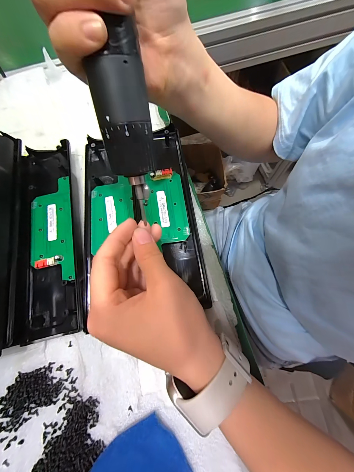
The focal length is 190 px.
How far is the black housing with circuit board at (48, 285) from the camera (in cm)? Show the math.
Endpoints: (48, 150), (48, 338)
Actual span ≈ 22.9 cm
Apparent span = 338 - 150 = 188 px
Distance = focal length * actual span / apparent span = 190 * 22.9 / 188 = 23.1 cm
